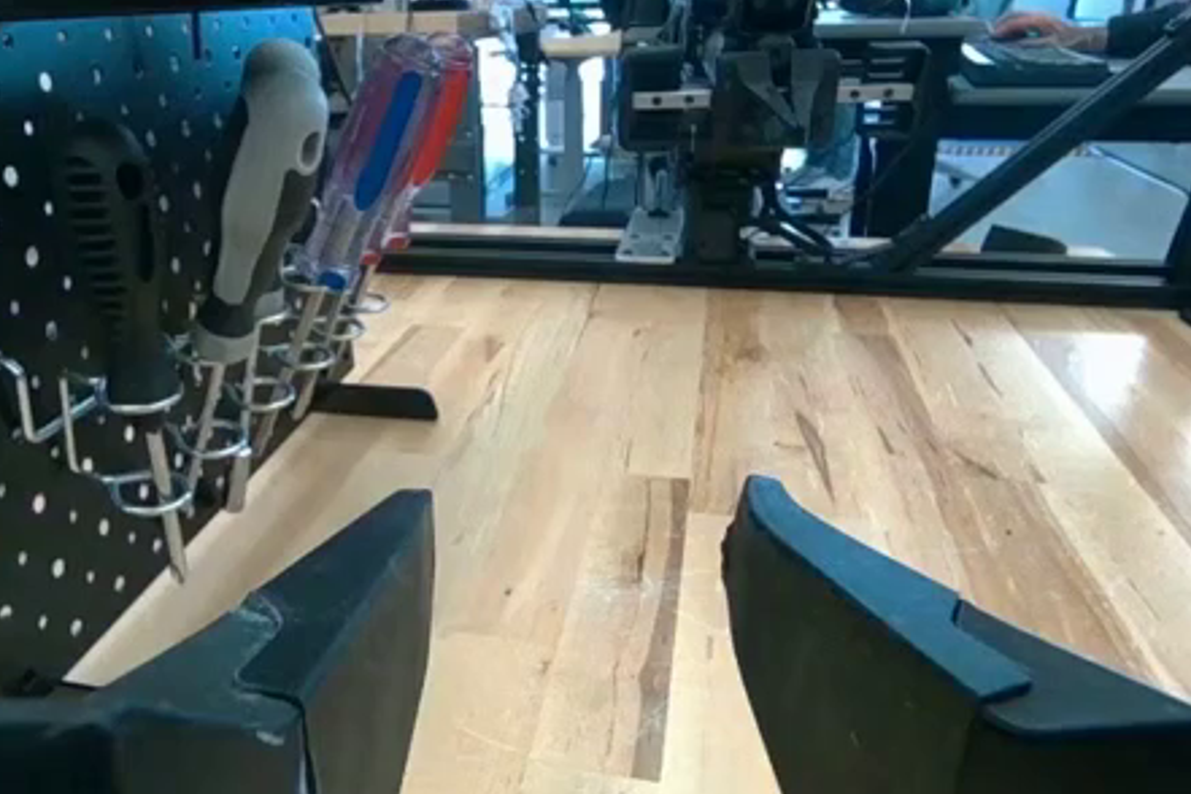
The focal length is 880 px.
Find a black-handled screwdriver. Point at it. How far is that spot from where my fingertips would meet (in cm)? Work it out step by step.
Where the fingertips would meet: pixel (588, 533), depth ≈ 11.0 cm
Black-handled screwdriver: pixel (106, 187), depth ≈ 23.3 cm
Ahead = object depth − fingertip depth = 23.3 − 11.0 = 12.3 cm
Right of the fingertips ≈ -11.7 cm
Down from the fingertips ≈ -7.1 cm
Total distance = √(ahead² + right² + down²) = √(12.3² + (-11.7)² + (-7.1)²) = 18.4 cm
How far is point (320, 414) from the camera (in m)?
0.541
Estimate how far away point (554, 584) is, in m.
0.377
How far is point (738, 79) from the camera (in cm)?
53.2
